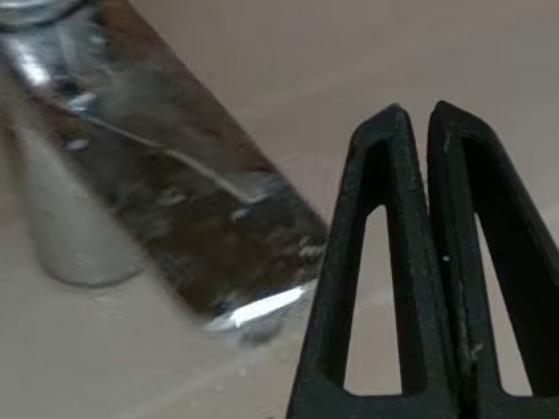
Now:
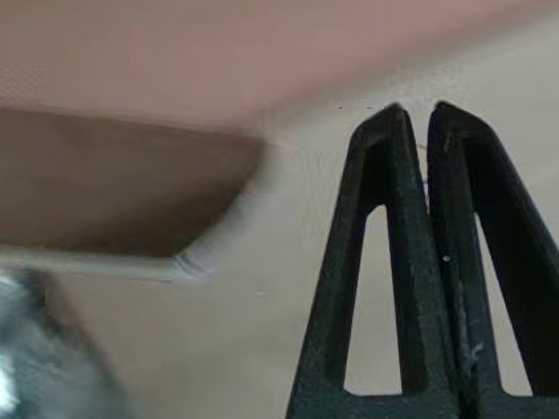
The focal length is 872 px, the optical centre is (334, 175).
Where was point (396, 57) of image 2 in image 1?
out of view
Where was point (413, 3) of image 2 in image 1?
out of view
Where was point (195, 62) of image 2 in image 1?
out of view
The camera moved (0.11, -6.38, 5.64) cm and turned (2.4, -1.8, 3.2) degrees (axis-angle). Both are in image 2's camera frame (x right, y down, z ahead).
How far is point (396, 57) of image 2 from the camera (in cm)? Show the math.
Same point in image 1: out of view, so can't triangulate
Estimated depth ≈ 31.1 cm
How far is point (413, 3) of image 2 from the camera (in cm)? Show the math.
Same point in image 1: out of view, so can't triangulate
Estimated depth ≈ 30.2 cm
